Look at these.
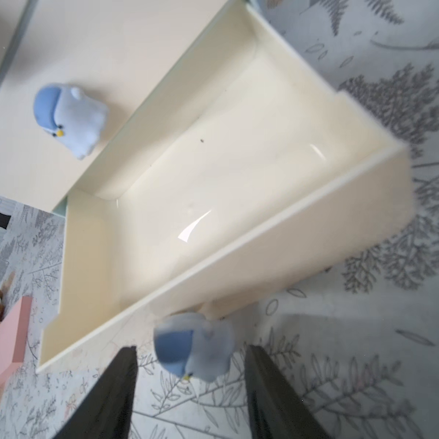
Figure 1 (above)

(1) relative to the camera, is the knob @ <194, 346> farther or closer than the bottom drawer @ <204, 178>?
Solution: closer
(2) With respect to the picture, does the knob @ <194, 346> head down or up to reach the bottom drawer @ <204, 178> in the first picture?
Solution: up
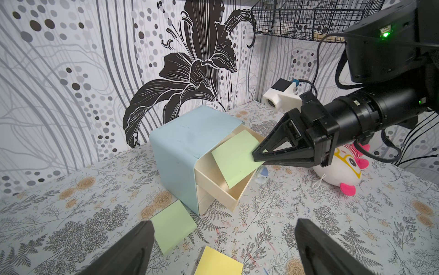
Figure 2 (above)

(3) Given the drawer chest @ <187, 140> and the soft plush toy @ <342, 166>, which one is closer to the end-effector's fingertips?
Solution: the drawer chest
